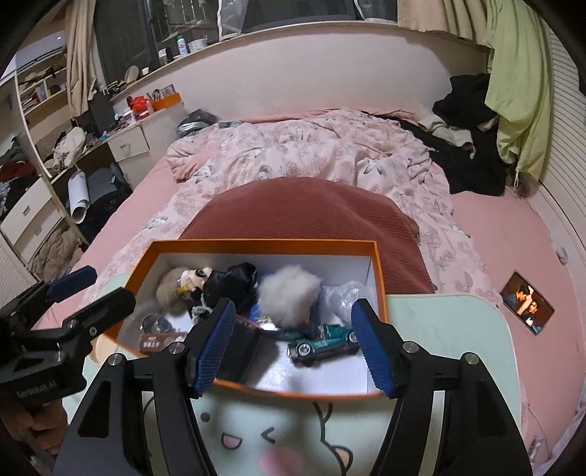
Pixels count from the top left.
Prompt: Find the depth of the small doll at pixel (194, 278). Roughly is fine. Reply in plain English.
Response: The small doll at pixel (194, 278) sits 21cm from the camera.

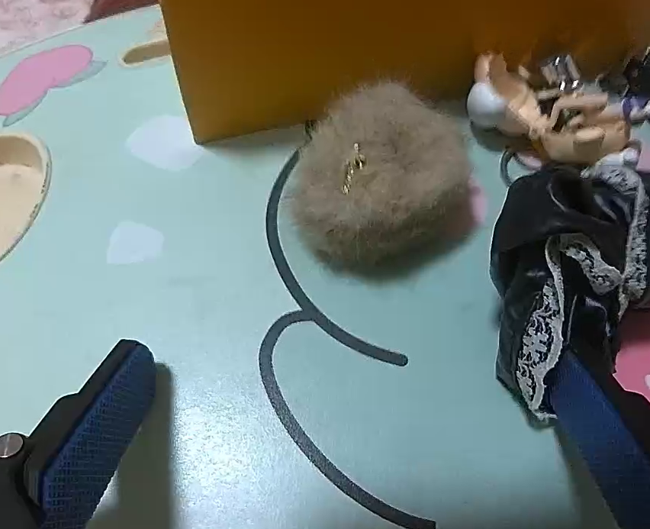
Prompt: Find the depth of the small doll at pixel (548, 114). Roughly is fine. Reply in plain English.
Response: The small doll at pixel (548, 114) sits 15cm from the camera.

